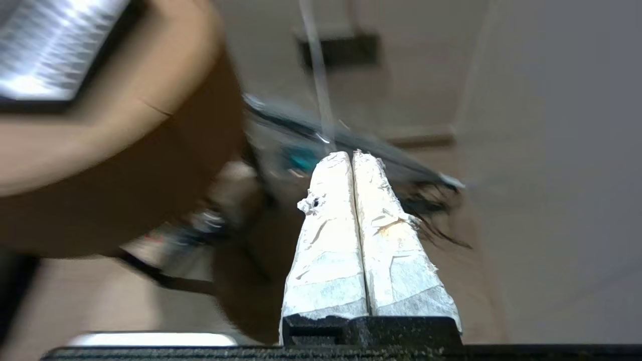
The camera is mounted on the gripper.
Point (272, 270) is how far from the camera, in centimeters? That's 82.0 cm.
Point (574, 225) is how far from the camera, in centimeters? That's 41.6 cm.
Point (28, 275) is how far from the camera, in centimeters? That's 88.0 cm.
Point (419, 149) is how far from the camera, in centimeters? That's 94.3 cm.
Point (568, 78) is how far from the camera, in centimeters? That's 41.0 cm.
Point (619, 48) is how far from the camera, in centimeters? That's 32.9 cm.
